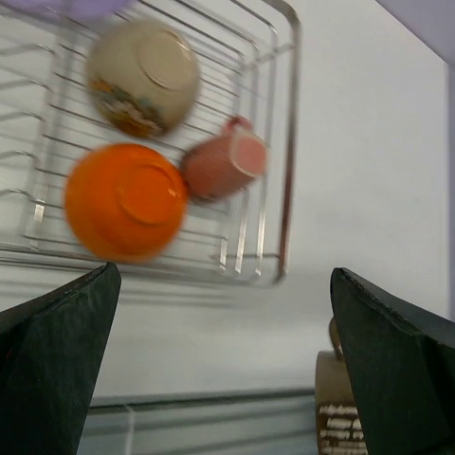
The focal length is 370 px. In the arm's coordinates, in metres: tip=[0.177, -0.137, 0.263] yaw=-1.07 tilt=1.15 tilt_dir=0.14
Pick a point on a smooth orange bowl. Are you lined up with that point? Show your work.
Smooth orange bowl: pixel (124, 191)
Where the gripper would land if lowered vertically: (66, 276)
Gap right in the picture ≈ 0.022 m
Gap up in the picture ≈ 0.070 m
Picture right, in the arm's axes = (cos(yaw), sin(yaw)) = (cos(-1.07), sin(-1.07)) = (0.480, -0.877)
Picture up, in the arm's axes = (-sin(yaw), cos(yaw)) = (0.877, 0.480)
Move = gap right × picture right + gap up × picture up = 0.022 × (0.480, -0.877) + 0.070 × (0.877, 0.480) = (0.072, 0.014) m
Target = tip + move = (0.177, -0.137) + (0.072, 0.014) = (0.249, -0.123) m
Distance to move = √(0.072² + 0.014²) = 0.073 m
Lined up (within 0.02 m)? 0.073 ≥ 0.02, so no
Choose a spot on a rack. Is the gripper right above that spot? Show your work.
Rack: pixel (17, 120)
Where the gripper would land if lowered vertically: (66, 276)
Gap right in the picture ≈ -0.053 m
Gap up in the picture ≈ 0.141 m
Picture right, in the arm's axes = (cos(yaw), sin(yaw)) = (cos(-1.07), sin(-1.07)) = (0.480, -0.877)
Picture up, in the arm's axes = (-sin(yaw), cos(yaw)) = (0.877, 0.480)
Move = gap right × picture right + gap up × picture up = -0.053 × (0.480, -0.877) + 0.141 × (0.877, 0.480) = (0.098, 0.114) m
Target = tip + move = (0.177, -0.137) + (0.098, 0.114) = (0.275, -0.023) m
Distance to move = √(0.098² + 0.114²) = 0.150 m
Lined up (within 0.02 m)? 0.150 ≥ 0.02, so no
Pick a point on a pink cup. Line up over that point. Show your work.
Pink cup: pixel (219, 166)
Where the gripper would land if lowered vertically: (66, 276)
Gap right in the picture ≈ 0.100 m
Gap up in the picture ≈ 0.102 m
Picture right, in the arm's axes = (cos(yaw), sin(yaw)) = (cos(-1.07), sin(-1.07)) = (0.480, -0.877)
Picture up, in the arm's axes = (-sin(yaw), cos(yaw)) = (0.877, 0.480)
Move = gap right × picture right + gap up × picture up = 0.100 × (0.480, -0.877) + 0.102 × (0.877, 0.480) = (0.137, -0.039) m
Target = tip + move = (0.177, -0.137) + (0.137, -0.039) = (0.314, -0.176) m
Distance to move = √(0.137² + (-0.039)²) = 0.142 m
Lined up before moving (within 0.02 m)? 0.142 ≥ 0.02, so no
